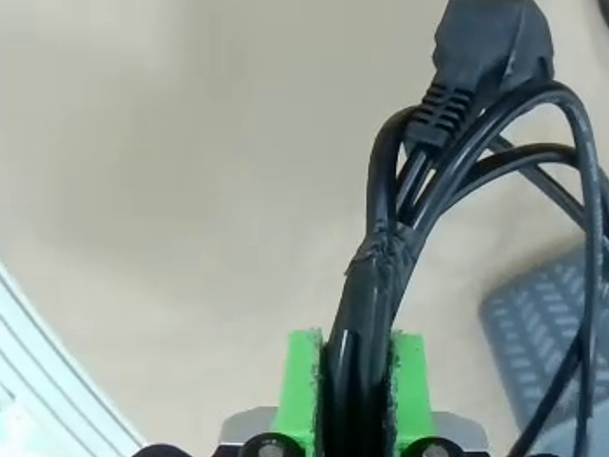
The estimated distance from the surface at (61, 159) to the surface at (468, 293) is 0.25 m.
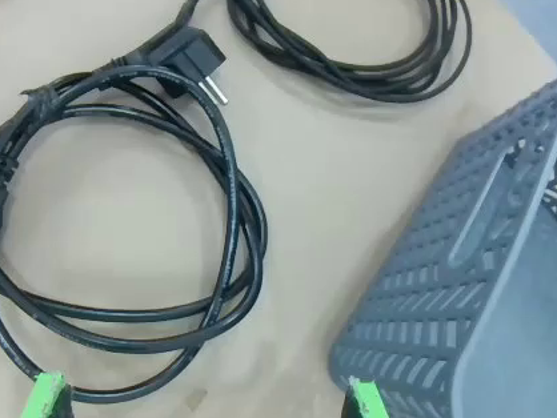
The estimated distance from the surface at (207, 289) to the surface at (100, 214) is 0.07 m.
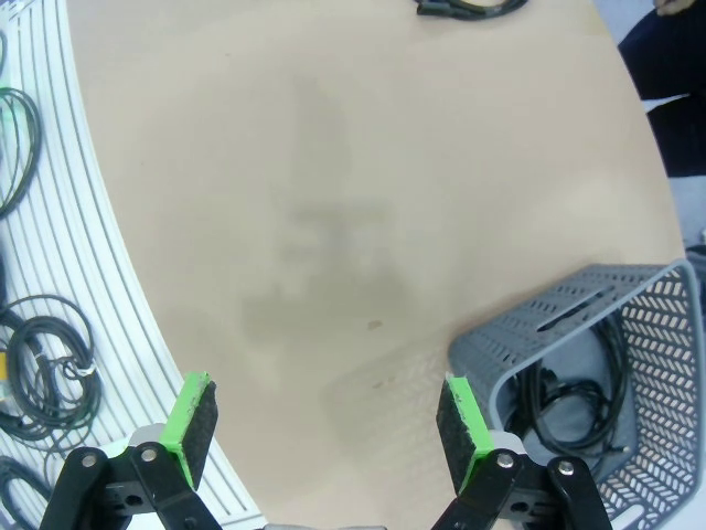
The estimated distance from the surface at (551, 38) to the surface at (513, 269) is 0.27 m.
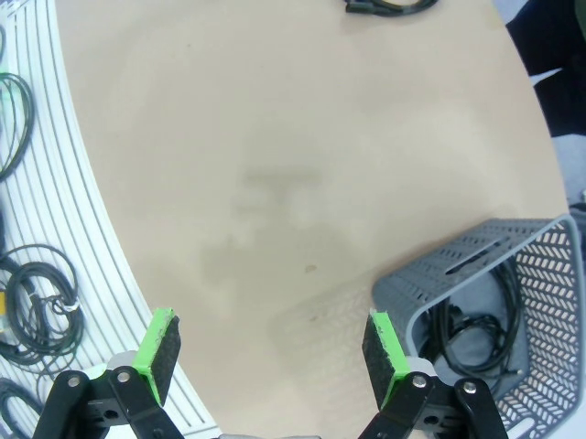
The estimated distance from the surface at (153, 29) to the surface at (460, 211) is 0.43 m.
